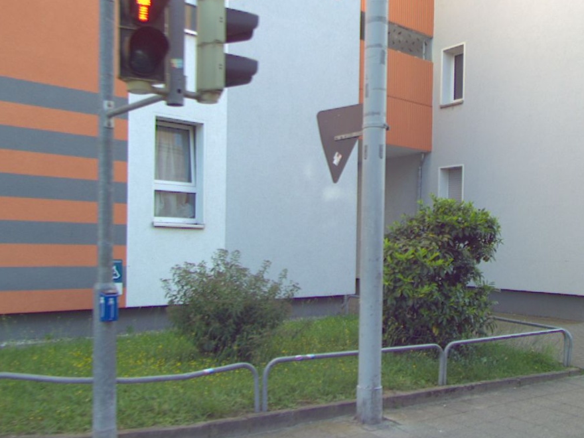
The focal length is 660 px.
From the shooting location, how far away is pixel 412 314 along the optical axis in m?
7.79

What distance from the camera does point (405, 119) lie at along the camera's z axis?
15612 mm

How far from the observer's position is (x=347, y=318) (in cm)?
1010

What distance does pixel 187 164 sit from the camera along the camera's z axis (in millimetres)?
10392

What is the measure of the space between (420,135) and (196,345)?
410 inches

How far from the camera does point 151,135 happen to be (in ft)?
31.3

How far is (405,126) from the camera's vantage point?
15.6 m

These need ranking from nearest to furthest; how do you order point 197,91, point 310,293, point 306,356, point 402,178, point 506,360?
point 197,91, point 306,356, point 506,360, point 310,293, point 402,178

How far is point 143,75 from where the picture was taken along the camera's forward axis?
3.72 meters

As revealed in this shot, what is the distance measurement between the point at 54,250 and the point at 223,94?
538cm

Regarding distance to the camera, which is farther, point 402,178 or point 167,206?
point 402,178

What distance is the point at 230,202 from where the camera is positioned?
10.4 meters

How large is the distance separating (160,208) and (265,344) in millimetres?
3753

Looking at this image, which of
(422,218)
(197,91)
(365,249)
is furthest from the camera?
(422,218)

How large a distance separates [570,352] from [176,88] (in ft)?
24.1

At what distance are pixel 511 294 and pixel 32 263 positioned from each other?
33.4 ft

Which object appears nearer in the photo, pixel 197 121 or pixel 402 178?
pixel 197 121

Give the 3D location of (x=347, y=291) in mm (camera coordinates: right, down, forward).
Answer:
(1017, 1273, 11965)

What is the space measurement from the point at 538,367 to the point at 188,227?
524 cm

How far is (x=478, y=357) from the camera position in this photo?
24.9 ft

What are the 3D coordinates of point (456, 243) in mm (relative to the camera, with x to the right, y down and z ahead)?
(2052, 294, 8182)

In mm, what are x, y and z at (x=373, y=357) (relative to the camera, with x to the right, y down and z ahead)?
(884, 1453, 7085)

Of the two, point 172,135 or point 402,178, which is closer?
point 172,135
